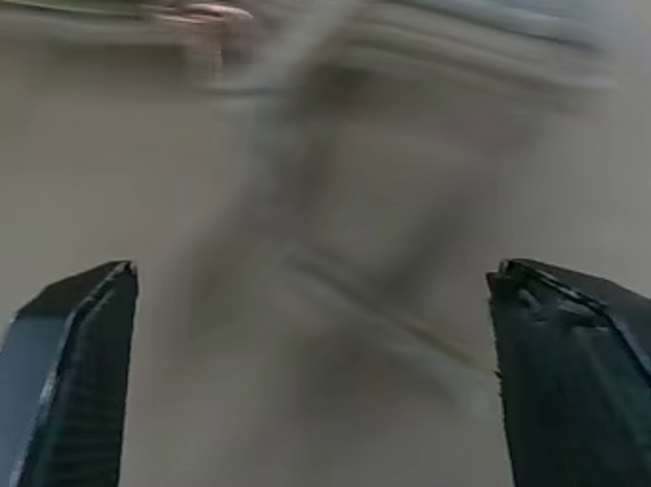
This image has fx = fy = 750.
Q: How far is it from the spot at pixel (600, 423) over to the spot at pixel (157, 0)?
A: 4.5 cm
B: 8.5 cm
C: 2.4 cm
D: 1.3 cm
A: B: 8.5 cm
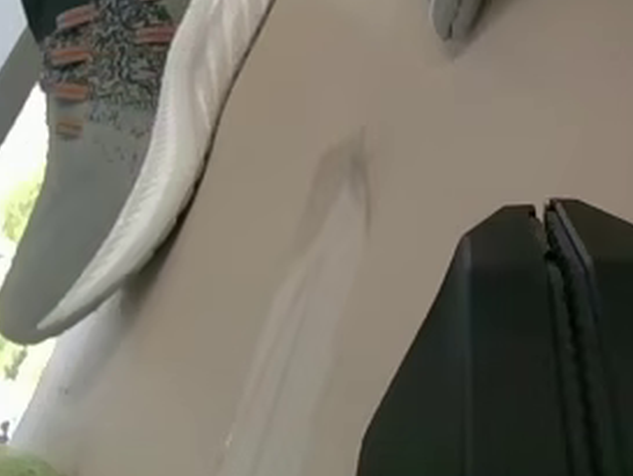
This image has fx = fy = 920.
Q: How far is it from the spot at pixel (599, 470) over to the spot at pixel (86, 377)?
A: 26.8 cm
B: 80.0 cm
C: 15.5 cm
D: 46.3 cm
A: D: 46.3 cm
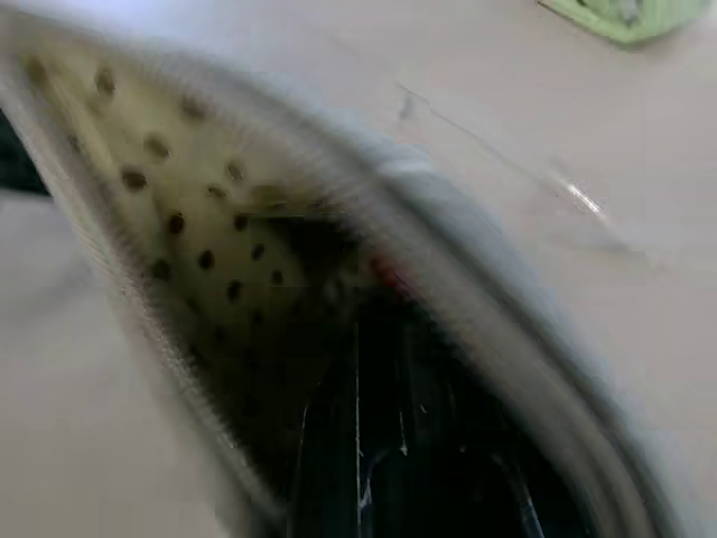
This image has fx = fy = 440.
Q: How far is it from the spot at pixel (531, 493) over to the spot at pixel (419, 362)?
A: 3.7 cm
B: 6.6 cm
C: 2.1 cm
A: C: 2.1 cm
